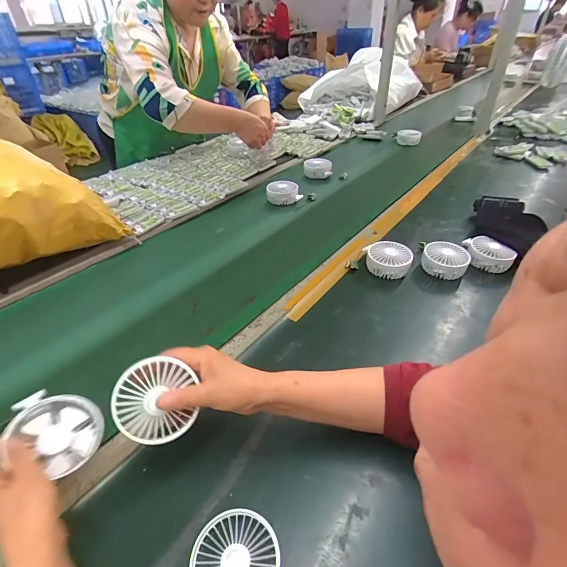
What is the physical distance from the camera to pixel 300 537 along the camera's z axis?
0.380 m

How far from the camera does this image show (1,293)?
688 mm

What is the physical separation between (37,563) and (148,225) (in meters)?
0.689

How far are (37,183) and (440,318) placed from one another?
0.802m

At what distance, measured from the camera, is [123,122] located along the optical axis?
1.132 m

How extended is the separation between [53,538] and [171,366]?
0.561 feet

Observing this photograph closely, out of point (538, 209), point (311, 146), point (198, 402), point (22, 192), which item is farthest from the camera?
point (311, 146)

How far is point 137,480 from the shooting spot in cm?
40.1

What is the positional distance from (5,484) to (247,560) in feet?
0.789

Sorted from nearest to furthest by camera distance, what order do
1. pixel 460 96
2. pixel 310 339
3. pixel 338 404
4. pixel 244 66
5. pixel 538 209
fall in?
pixel 338 404 < pixel 310 339 < pixel 538 209 < pixel 244 66 < pixel 460 96

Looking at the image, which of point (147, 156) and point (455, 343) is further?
point (147, 156)

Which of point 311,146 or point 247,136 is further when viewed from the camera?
point 311,146

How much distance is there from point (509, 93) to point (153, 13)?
1.942 metres

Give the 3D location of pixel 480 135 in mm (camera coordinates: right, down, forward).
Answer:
(785, -588, 1430)

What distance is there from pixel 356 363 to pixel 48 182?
687mm

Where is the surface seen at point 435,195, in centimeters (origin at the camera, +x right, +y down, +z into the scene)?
(42.2, -24.5, 100.0)

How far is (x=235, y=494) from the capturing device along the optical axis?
0.413 m

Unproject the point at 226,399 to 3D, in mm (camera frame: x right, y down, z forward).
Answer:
(-60, 122, 379)

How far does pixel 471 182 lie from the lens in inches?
41.86

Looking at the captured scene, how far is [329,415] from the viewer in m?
0.414

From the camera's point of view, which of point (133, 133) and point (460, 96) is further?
point (460, 96)

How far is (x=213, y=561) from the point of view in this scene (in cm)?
36.2

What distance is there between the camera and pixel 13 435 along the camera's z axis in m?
0.380
